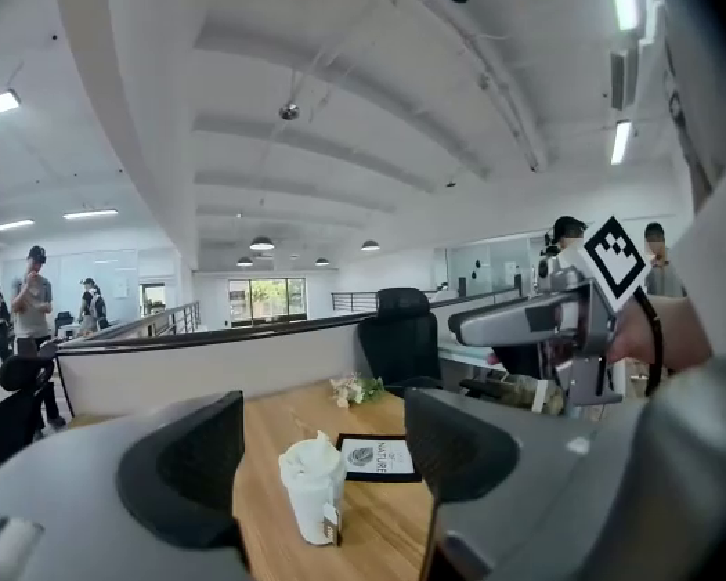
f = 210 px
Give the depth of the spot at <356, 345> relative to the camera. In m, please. 1.05 m
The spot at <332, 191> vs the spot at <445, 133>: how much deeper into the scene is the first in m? 1.95 m
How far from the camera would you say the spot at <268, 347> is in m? 0.77 m
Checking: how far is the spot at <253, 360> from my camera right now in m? 0.73 m
